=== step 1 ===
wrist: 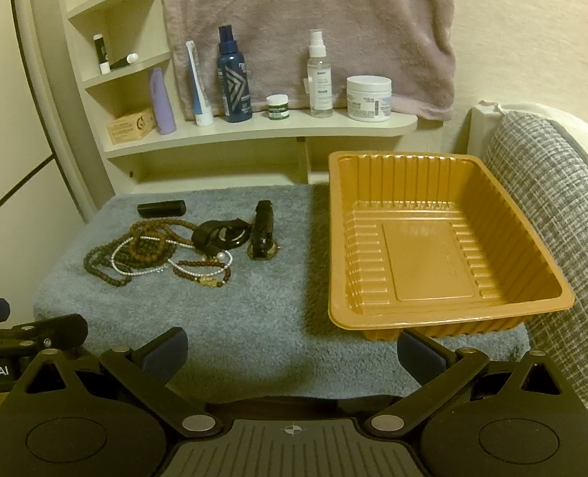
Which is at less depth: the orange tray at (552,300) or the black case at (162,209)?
the orange tray

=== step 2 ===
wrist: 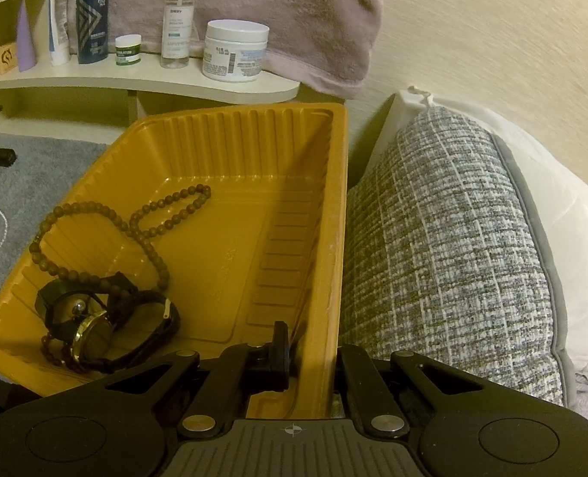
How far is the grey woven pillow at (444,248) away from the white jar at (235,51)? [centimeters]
24.4 cm

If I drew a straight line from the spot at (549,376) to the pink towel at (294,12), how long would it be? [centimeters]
37.0 cm

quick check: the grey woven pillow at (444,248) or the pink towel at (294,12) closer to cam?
the grey woven pillow

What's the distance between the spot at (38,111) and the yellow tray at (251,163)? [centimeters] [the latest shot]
41.2 cm

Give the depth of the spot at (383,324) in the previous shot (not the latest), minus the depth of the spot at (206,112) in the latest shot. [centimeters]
-6.3 cm

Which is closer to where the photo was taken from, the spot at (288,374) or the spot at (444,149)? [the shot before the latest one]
the spot at (288,374)

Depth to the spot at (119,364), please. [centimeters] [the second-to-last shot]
7.3 cm

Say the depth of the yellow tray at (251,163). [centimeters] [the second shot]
28.8 cm

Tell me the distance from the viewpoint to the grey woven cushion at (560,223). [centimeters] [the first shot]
23.6 cm

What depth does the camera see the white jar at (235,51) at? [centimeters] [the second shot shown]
25.9 cm

